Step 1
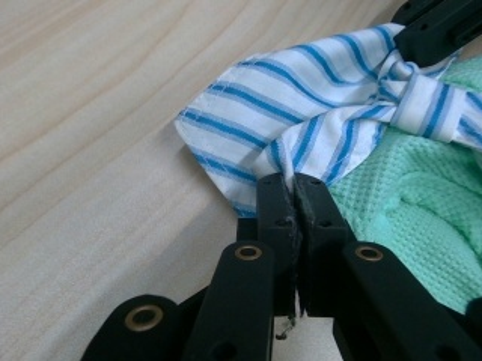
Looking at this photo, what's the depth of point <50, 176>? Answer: 4.6 inches
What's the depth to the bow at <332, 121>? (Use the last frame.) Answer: 4.0 inches
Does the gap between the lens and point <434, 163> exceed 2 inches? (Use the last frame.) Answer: Yes
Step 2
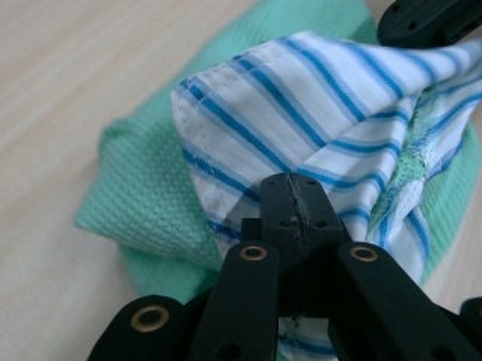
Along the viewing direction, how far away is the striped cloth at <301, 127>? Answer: 3.9 inches
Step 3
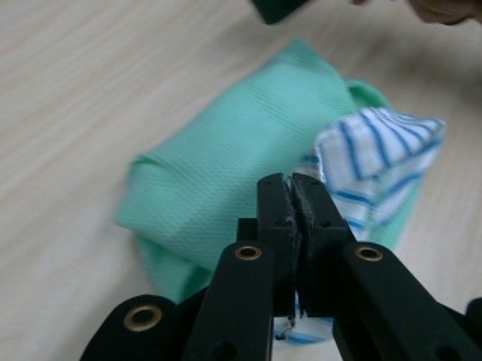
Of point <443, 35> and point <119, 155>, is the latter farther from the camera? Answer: No
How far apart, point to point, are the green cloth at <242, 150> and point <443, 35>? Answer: 10.0 inches
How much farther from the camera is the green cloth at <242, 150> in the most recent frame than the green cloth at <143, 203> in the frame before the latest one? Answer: 2.0 inches
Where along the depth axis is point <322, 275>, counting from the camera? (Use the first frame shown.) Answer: 2.9 inches
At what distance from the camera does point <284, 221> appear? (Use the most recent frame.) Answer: 3.1 inches
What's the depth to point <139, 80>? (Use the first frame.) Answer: 5.3 inches
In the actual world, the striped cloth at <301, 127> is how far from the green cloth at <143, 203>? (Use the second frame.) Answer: 2.1 inches
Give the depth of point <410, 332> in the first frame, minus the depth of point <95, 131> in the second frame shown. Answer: -3.9 inches
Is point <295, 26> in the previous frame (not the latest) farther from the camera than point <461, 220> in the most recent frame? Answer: No
